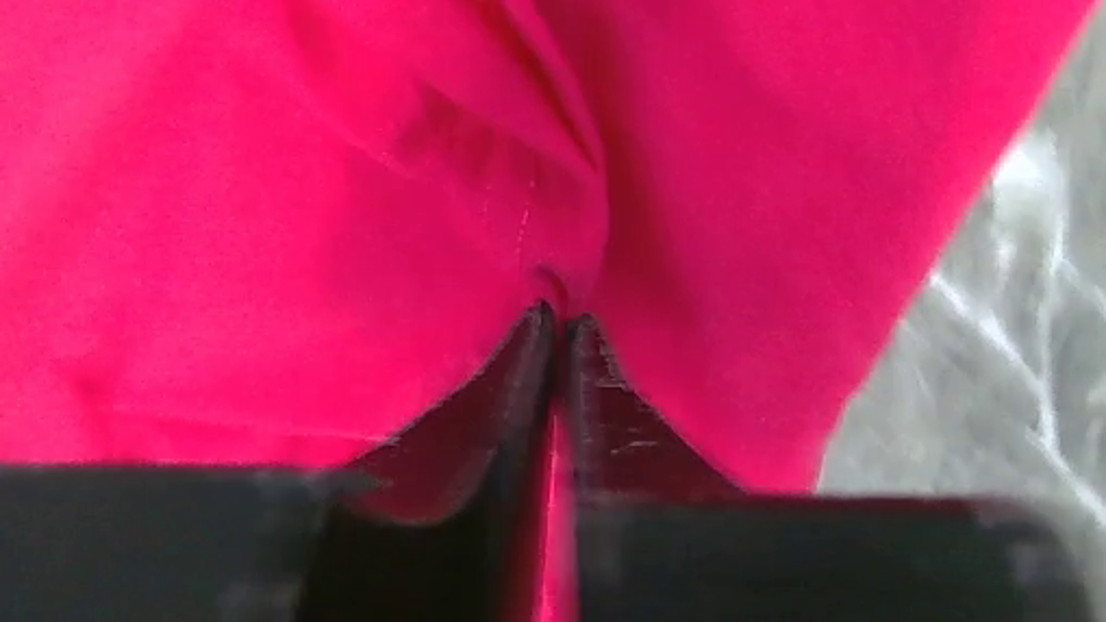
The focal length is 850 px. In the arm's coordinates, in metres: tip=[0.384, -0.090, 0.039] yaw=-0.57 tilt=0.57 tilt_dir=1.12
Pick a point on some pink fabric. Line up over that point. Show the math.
Pink fabric: at (346, 29)
Going straight down, the gripper lands at: (571, 300)
Offset right in the picture: about -0.040 m
Offset up in the picture: about 0.050 m
Picture right, in the arm's axes = (cos(yaw), sin(yaw)) = (cos(-0.57), sin(-0.57)) = (0.842, -0.540)
Picture up, in the arm's axes = (-sin(yaw), cos(yaw)) = (0.540, 0.842)
Move = offset right * picture right + offset up * picture up = -0.040 * (0.842, -0.540) + 0.050 * (0.540, 0.842) = (-0.007, 0.064) m
New position = tip + move = (0.384, -0.090) + (-0.007, 0.064) = (0.377, -0.026) m
Distance to move = sqrt((-0.007)^2 + 0.064^2) = 0.064 m
Lined up before the move (within 0.02 m)? 0.064 >= 0.02, so no
